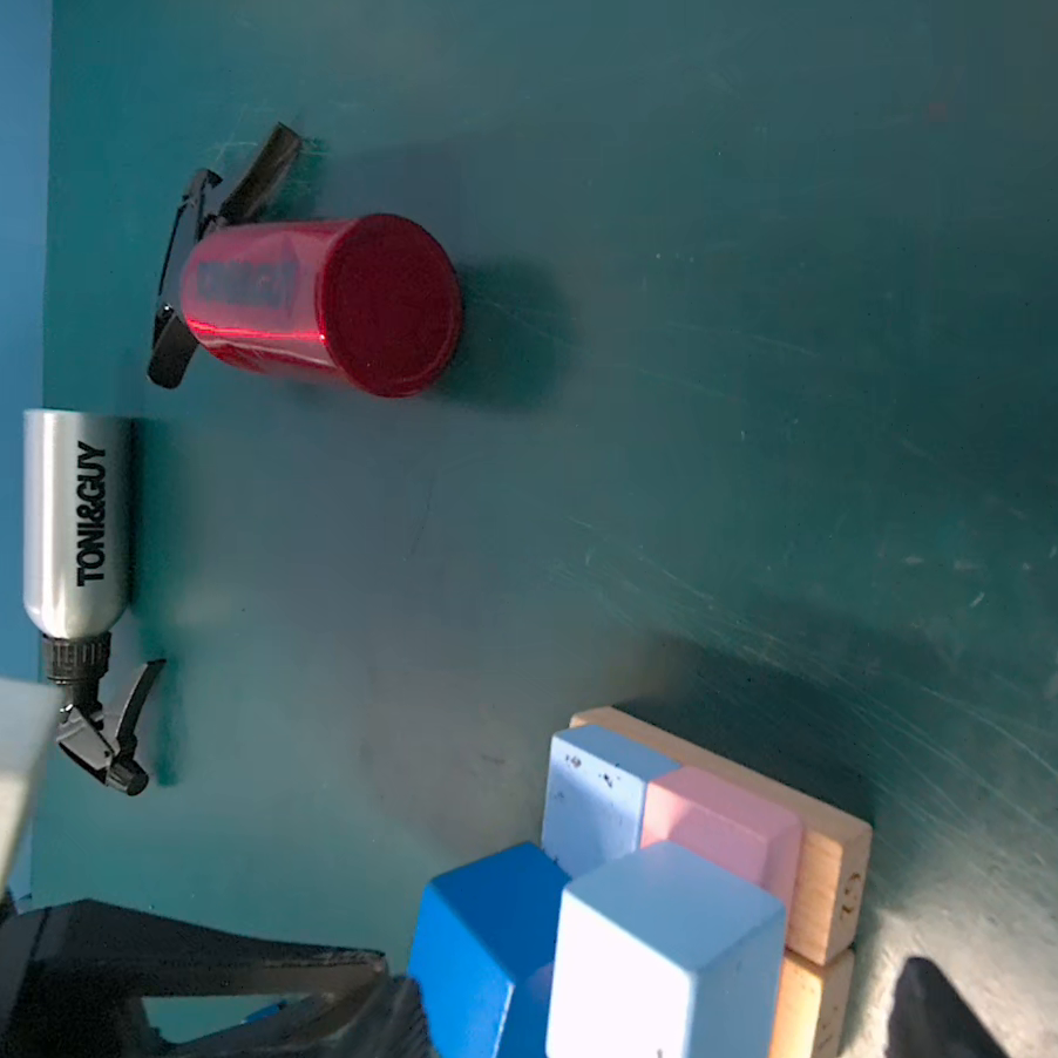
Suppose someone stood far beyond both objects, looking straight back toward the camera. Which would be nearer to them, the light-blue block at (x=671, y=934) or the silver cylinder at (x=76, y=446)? the silver cylinder
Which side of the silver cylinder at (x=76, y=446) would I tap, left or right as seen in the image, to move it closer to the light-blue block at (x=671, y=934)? left
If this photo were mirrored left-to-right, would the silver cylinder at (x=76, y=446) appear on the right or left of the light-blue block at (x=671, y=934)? right
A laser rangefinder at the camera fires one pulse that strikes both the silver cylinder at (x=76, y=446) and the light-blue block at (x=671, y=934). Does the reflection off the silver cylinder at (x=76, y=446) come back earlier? no
